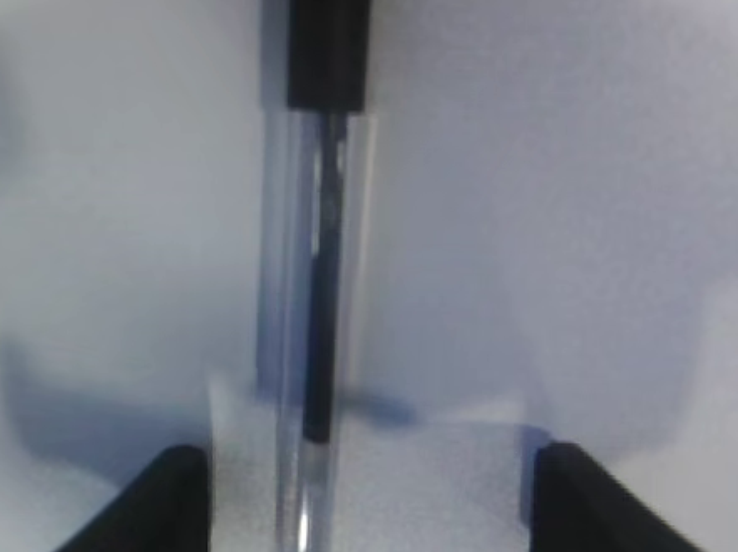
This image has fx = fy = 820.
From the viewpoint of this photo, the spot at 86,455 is 119 millimeters away.
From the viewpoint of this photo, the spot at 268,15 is 106 millimeters away.
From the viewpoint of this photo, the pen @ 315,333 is 115 millimeters away.
